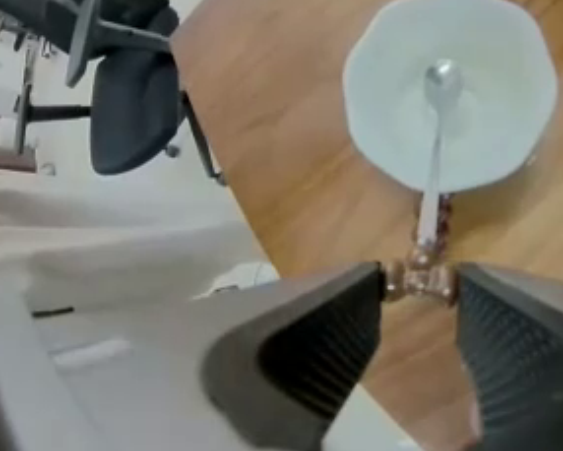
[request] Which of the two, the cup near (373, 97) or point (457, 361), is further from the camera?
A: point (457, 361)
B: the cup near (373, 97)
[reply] A
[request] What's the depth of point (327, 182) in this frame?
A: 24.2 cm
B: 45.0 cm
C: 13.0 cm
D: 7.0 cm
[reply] A
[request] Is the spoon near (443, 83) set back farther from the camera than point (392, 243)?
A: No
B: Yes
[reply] A
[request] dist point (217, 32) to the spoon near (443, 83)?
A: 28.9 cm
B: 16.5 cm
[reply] A
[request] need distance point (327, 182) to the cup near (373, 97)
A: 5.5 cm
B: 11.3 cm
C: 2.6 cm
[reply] B
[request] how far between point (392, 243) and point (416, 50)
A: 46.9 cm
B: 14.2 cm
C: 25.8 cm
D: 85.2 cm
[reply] B
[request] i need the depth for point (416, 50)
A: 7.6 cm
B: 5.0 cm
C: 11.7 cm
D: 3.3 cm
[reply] C
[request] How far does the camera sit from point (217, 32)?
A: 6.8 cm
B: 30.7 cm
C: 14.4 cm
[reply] B
